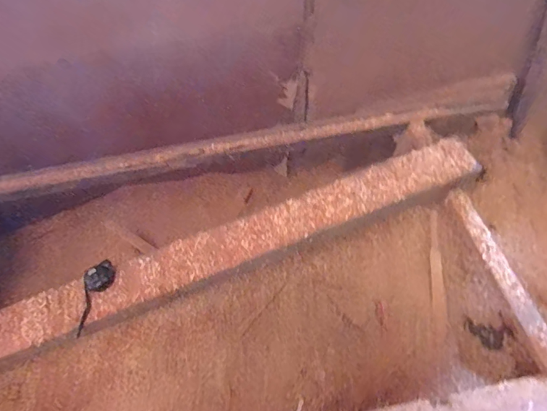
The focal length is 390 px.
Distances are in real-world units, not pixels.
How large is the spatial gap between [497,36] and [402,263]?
833 mm

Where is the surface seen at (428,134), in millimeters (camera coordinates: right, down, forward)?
(443, -206, 1139)

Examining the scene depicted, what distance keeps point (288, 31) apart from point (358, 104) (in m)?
0.381

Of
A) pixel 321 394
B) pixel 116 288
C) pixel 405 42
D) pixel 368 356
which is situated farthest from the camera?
pixel 405 42

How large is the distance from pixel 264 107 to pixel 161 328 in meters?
0.800

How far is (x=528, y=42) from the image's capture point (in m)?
1.386

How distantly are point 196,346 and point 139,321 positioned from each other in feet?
0.536

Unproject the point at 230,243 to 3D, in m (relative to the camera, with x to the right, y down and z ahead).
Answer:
(-0.105, 0.090, 0.931)

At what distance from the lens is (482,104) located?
117.8 cm

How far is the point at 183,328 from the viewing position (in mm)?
1034

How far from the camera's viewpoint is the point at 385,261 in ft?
4.312

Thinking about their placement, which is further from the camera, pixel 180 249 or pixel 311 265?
pixel 311 265

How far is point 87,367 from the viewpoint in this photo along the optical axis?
104.7 cm

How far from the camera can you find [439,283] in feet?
3.886

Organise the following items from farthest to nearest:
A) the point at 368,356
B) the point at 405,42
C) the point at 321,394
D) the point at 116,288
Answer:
the point at 405,42
the point at 368,356
the point at 321,394
the point at 116,288

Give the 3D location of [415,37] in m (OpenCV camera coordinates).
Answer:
(0.476, -0.569, 1.334)

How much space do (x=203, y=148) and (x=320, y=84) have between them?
0.525 meters

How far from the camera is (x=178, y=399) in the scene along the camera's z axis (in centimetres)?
96.7

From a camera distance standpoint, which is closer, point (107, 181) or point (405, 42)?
point (107, 181)

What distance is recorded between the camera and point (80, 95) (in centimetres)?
111.1

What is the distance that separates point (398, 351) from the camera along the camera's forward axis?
1.177 meters

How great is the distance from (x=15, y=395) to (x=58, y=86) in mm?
870

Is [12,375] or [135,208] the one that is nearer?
[12,375]
